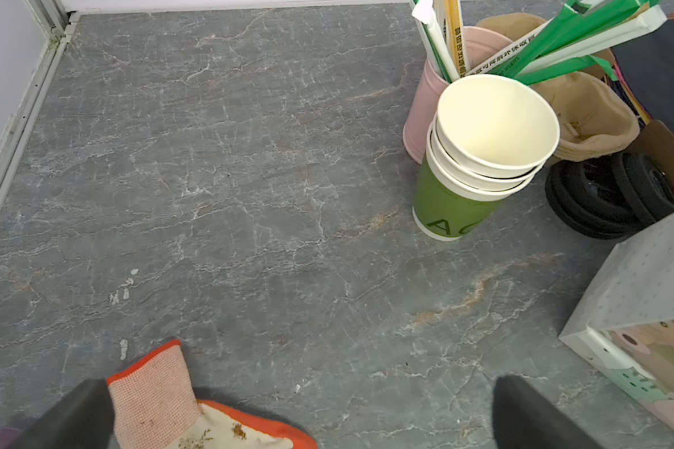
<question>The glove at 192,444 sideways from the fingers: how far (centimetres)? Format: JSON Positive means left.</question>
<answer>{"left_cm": 7.5}</answer>
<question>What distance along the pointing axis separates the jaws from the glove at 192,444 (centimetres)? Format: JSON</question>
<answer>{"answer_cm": 11.5}</answer>
